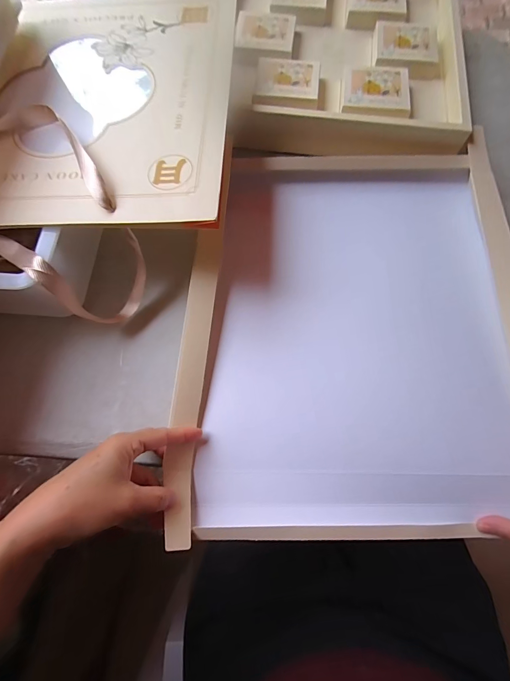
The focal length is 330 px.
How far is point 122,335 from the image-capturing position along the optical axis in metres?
0.38

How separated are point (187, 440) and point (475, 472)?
306mm

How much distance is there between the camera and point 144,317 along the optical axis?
1.247ft

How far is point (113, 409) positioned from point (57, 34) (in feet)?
1.53

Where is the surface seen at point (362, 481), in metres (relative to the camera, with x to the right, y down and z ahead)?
(0.122, 0.161, 0.371)

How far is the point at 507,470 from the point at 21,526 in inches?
16.83

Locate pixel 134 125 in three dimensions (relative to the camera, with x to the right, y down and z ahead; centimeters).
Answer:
(-12.8, -22.8, 34.6)

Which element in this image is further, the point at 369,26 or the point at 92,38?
the point at 369,26

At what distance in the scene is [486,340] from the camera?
364mm

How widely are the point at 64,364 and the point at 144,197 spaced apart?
0.667ft

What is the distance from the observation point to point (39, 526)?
0.21 metres

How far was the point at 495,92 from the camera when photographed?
19.58 inches

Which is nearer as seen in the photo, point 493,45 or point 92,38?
point 92,38

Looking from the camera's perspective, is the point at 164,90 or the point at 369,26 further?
the point at 369,26

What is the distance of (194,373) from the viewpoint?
1.107 feet

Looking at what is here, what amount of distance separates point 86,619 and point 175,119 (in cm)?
108.8

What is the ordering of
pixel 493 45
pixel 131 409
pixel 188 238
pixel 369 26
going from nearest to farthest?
pixel 131 409, pixel 188 238, pixel 369 26, pixel 493 45

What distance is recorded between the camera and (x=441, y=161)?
41.9cm

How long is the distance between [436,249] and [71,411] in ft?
1.48

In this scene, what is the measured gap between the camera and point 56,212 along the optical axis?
1.021 ft

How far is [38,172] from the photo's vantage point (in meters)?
0.33

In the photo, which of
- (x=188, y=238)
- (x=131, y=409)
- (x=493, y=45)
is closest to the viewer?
(x=131, y=409)

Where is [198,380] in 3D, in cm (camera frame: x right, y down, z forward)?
(-5.8, 4.1, 33.8)
